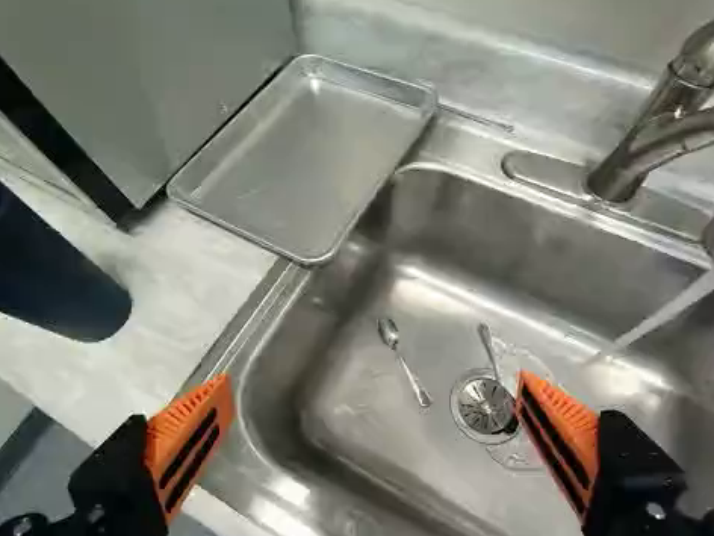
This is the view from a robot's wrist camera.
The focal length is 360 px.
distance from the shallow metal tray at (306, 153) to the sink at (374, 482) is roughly 470 mm
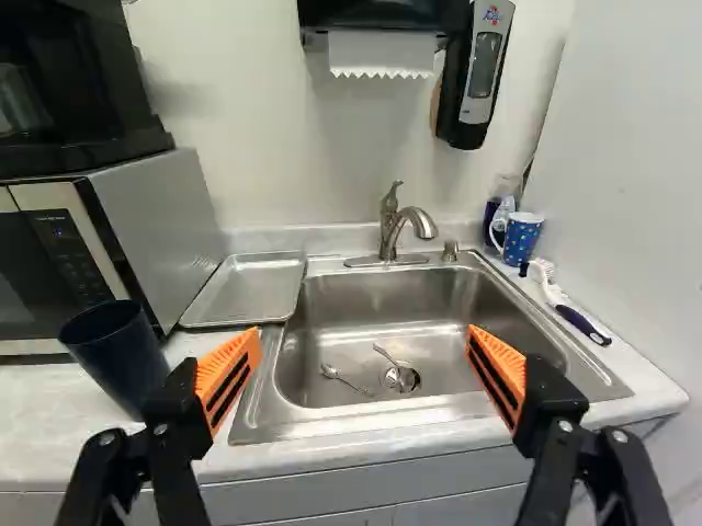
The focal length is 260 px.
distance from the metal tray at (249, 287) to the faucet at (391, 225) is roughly 413 mm
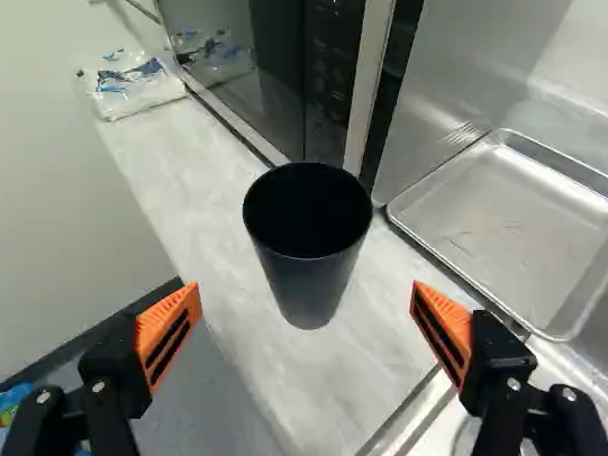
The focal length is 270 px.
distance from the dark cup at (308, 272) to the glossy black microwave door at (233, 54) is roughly 319 mm
